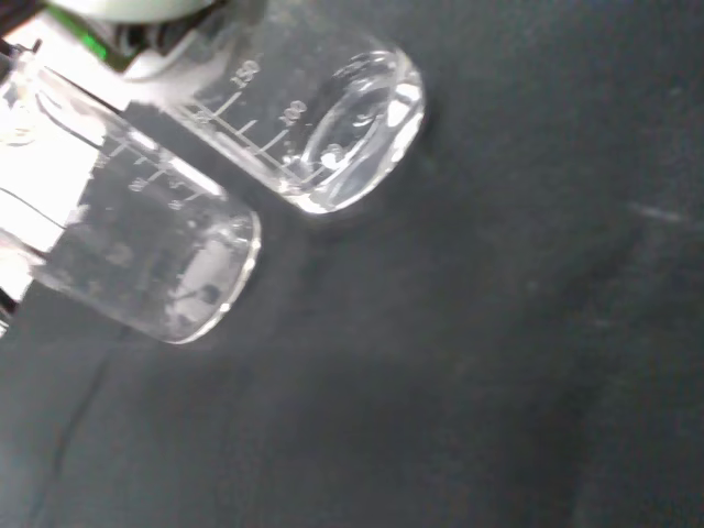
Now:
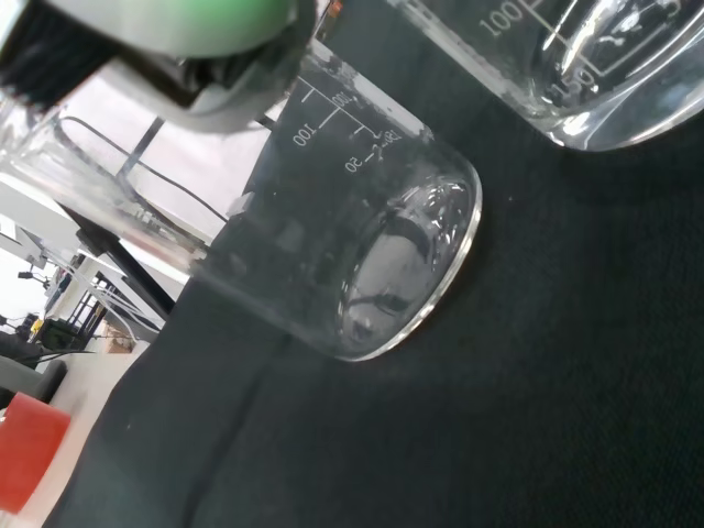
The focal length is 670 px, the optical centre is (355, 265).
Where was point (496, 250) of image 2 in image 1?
[268, 268]
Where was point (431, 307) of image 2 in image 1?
[228, 306]
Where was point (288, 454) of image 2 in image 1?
[130, 411]
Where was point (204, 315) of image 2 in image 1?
[46, 312]
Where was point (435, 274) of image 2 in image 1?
[230, 283]
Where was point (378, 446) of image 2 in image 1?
[193, 395]
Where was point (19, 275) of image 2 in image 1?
out of view
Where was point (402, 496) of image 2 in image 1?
[206, 421]
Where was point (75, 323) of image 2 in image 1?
out of view
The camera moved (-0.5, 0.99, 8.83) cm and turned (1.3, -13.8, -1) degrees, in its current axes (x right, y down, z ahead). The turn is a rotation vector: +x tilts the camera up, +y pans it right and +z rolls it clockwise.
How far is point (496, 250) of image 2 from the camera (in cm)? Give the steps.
Same point in image 1: (268, 268)
Lens distortion: small
Without the rotation = (268, 268) rotated by (-1.3, 13.8, 1) degrees = (430, 283)
Disparity in x = 430 − 496 = -66 px
Pixels from centre = 430 − 355 = 75 px
Depth = (focal length × move right − pixels from centre × move ahead) / disparity = (670 × (-0.5) − 75 × 8.83) / (-66) = (-335 − 662.25) / (-66) = -997.25 / (-66) = 15.1 cm
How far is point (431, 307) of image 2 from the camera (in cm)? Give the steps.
Same point in image 1: (228, 306)
Lens distortion: small
Without the rotation = (228, 306) rotated by (-1.3, 13.8, 1) degrees = (390, 320)
Disparity in x = 390 − 431 = -41 px
Pixels from centre = 390 − 355 = 35 px
Depth = (focal length × move right − pixels from centre × move ahead) / disparity = (670 × (-0.5) − 35 × 8.83) / (-41) = (-335 − 309.05) / (-41) = -644.05 / (-41) = 15.7 cm
